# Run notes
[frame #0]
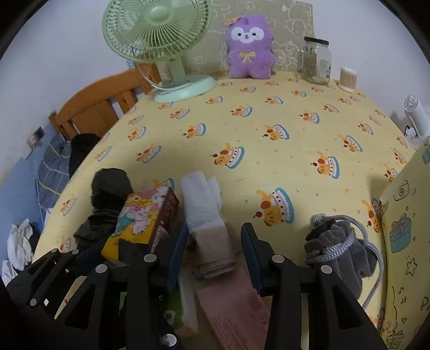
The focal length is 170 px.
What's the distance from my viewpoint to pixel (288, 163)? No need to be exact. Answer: Around 7 inches.
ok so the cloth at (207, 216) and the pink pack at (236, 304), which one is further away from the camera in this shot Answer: The cloth.
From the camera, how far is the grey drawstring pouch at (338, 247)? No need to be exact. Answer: Around 3 inches.
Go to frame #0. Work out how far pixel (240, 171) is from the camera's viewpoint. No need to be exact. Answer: Around 7 inches.
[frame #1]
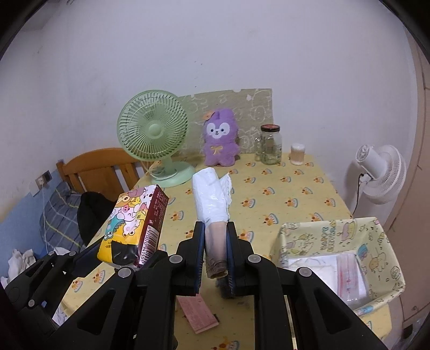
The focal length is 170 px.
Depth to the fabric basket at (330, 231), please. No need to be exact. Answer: Around 8 inches.
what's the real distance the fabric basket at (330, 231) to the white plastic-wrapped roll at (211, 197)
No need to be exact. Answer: Around 9 inches.
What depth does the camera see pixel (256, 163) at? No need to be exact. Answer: Around 25 inches.
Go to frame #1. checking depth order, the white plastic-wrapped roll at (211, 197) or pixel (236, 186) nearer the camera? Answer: The white plastic-wrapped roll at (211, 197).
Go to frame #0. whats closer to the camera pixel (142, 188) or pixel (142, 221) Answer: Pixel (142, 221).
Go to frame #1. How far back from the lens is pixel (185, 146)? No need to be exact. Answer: Around 29 inches.
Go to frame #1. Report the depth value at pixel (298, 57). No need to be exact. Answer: Around 18 inches.
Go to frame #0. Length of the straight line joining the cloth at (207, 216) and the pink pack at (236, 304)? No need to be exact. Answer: Around 3 inches.
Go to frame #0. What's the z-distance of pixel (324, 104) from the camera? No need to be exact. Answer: Around 10 inches.
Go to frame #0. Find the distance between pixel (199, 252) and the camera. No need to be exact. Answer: Around 4 inches.
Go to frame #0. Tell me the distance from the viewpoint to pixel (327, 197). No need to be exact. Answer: Around 5 inches.
